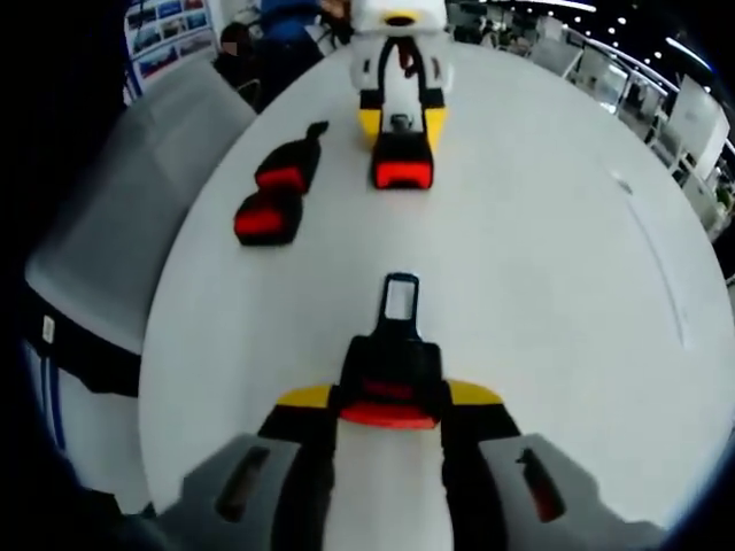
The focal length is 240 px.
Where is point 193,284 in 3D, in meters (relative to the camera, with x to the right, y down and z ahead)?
(-0.167, 0.005, 0.170)

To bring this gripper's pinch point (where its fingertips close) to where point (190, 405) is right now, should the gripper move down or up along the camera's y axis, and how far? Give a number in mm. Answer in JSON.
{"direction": "down", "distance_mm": 35}

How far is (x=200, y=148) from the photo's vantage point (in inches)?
9.88

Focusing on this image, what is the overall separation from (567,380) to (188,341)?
0.281 meters

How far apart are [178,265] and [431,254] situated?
240 millimetres

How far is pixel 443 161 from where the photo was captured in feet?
0.705

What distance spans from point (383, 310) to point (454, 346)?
0.048m

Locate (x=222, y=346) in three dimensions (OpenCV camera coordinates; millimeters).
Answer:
(-113, 49, 143)

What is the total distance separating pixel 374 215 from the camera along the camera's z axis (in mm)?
185

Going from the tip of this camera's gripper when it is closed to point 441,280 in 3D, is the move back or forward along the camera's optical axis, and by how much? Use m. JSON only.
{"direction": "forward", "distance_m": 0.029}

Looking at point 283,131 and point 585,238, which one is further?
point 283,131

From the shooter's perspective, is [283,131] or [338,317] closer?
[338,317]

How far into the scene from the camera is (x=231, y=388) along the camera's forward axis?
12.8 centimetres

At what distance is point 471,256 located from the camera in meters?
0.162

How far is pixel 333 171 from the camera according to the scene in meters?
0.217

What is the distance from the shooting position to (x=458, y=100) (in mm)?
305

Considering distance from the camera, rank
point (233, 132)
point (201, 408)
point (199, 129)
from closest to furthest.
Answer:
point (201, 408) < point (199, 129) < point (233, 132)

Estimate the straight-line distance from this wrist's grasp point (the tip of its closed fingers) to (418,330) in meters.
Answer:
0.039

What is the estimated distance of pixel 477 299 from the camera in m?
0.147

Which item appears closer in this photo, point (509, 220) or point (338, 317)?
point (338, 317)

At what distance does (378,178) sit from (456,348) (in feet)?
0.466

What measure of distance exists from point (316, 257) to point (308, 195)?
7.0 cm

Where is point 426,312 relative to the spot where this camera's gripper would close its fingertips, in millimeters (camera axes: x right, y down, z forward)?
(25, -40, 20)

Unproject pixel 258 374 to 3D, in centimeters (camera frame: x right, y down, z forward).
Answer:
(-7.7, 6.2, 13.3)

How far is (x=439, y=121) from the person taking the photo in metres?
0.189

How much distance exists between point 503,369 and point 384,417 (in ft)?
0.253

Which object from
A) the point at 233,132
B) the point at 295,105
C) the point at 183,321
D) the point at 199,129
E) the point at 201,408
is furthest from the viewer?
the point at 295,105
